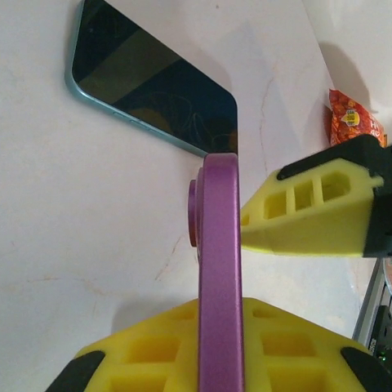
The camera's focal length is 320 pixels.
Which of point (90, 250) and point (171, 229) is at the greater distance from the camera?
Point (171, 229).
So how far away from us is the glossy dark slab seen at (151, 90) in this picture?
~21.8 cm.
For this image, determine the depth of the orange snack packet seen at (352, 121).
~43.3 cm.
As seen in the photo, which lies farther from the camera: point (315, 177) or point (71, 137)?
Point (71, 137).
Work out how far the orange snack packet seen at (352, 121) is from point (71, 137).
~39.0 cm.
Please compare point (72, 196) and point (258, 232) and say which is nearer to the camera.
Point (258, 232).
I'd like the distance from the camera to point (322, 218).
~11.4 cm.
